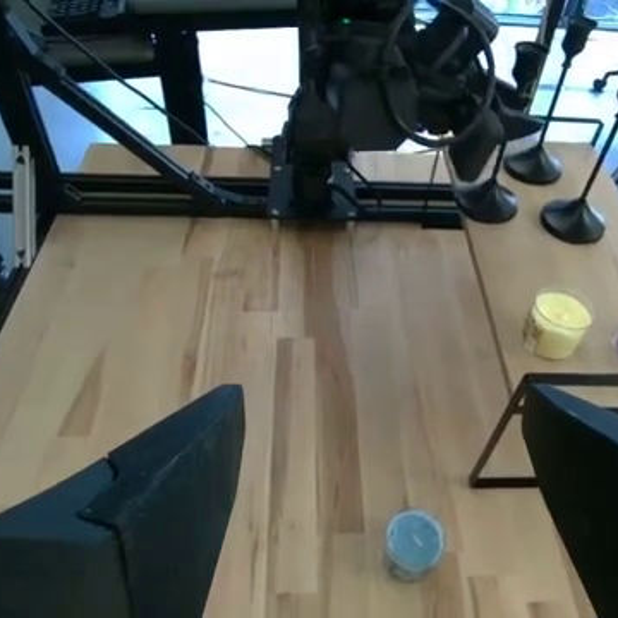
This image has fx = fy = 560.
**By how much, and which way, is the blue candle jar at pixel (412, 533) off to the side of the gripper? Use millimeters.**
Just about 50 millimeters right.

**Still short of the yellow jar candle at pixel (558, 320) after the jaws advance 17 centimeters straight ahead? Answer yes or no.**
Yes.

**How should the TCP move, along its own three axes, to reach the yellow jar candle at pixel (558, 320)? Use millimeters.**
Move 169 millimeters right, 114 millimeters down and 333 millimeters forward.

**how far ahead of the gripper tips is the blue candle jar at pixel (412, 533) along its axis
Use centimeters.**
28.2 centimeters more.

